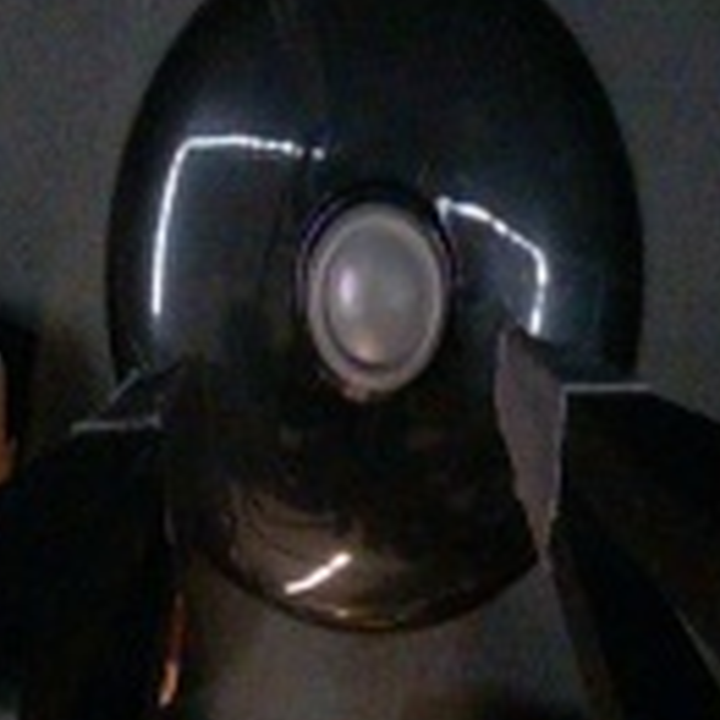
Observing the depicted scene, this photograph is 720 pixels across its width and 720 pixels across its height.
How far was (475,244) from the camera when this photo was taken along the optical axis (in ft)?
0.568

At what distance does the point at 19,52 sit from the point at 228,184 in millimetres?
51

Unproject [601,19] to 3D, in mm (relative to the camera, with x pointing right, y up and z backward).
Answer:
(49, 52, -175)

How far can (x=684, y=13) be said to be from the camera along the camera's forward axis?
17.5cm

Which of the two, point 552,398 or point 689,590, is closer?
point 689,590

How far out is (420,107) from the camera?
6.69 inches

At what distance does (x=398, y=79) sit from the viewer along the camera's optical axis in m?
0.170

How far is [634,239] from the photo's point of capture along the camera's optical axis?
6.99 inches

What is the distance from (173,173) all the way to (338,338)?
0.043 meters

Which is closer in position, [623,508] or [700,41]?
[623,508]

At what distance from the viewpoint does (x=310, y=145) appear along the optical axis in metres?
0.170

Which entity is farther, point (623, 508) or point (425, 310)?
point (425, 310)

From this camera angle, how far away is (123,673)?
0.113 m

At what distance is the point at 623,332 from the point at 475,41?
5.3 centimetres

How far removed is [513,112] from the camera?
171mm

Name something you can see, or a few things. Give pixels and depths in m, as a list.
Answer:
- central knob (370, 283): 0.160 m

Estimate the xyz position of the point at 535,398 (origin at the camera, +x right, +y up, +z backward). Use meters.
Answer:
(0.026, -0.004, -0.131)

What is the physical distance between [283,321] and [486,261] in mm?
42
